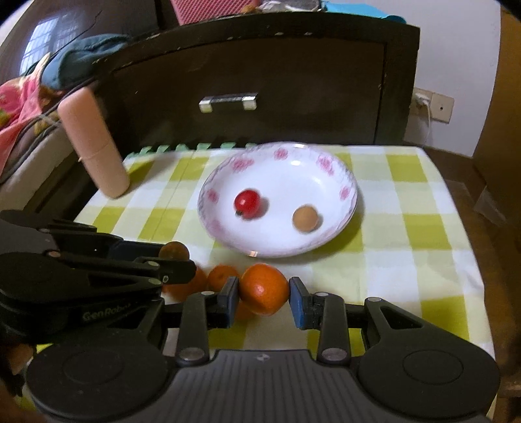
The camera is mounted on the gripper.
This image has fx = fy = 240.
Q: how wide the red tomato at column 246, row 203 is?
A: A grasp on the red tomato at column 246, row 203 requires a jaw opening of about 0.029 meters.
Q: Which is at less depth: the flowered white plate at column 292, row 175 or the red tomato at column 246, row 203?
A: Of the two, the flowered white plate at column 292, row 175 and the red tomato at column 246, row 203, the one nearest the camera is the red tomato.
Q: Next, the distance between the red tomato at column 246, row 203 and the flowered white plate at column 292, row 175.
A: The distance separating the red tomato at column 246, row 203 and the flowered white plate at column 292, row 175 is roughly 0.086 meters.
